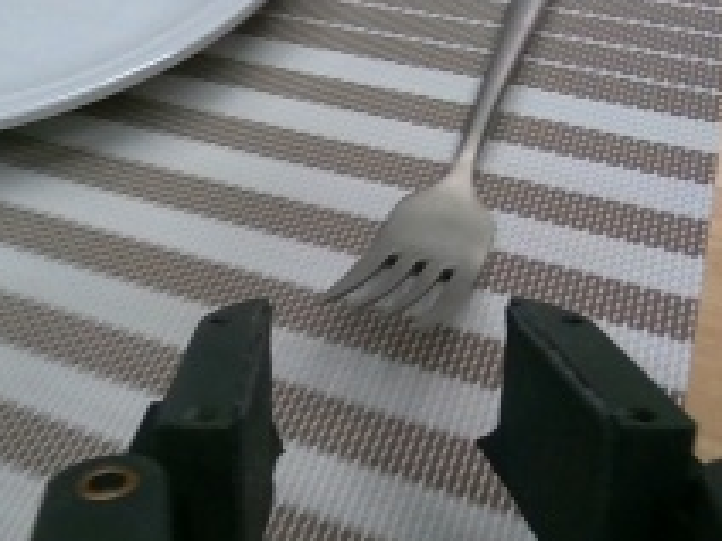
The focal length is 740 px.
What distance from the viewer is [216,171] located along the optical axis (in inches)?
7.03

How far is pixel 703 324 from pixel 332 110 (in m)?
0.101

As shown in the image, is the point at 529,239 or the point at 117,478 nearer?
the point at 117,478

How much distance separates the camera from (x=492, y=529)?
12.2cm

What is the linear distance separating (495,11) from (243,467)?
180 millimetres

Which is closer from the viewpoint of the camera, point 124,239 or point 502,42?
point 124,239

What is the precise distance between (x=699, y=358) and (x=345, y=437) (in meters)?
0.069

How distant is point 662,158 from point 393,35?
0.080 m

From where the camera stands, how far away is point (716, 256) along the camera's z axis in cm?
15.8

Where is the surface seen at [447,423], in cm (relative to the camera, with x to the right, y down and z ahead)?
(1.6, 2.8, 13.5)

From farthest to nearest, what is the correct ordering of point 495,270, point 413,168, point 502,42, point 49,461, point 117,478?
point 502,42
point 413,168
point 495,270
point 49,461
point 117,478

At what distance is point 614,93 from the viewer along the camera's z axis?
0.635 feet

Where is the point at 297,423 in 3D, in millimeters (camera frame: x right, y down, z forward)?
(-12, 28, 135)

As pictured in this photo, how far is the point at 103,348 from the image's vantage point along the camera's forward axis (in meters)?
0.147

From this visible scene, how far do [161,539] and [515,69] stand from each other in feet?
0.554

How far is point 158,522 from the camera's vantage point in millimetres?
62

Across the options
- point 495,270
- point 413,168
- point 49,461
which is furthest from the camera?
point 413,168

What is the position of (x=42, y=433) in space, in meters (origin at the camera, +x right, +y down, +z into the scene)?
(-0.060, 0.031, 0.135)

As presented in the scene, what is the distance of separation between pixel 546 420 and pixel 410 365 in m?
0.058

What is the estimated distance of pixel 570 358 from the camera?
0.278ft

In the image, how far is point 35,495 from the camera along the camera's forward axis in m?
0.127

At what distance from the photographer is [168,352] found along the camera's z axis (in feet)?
0.478
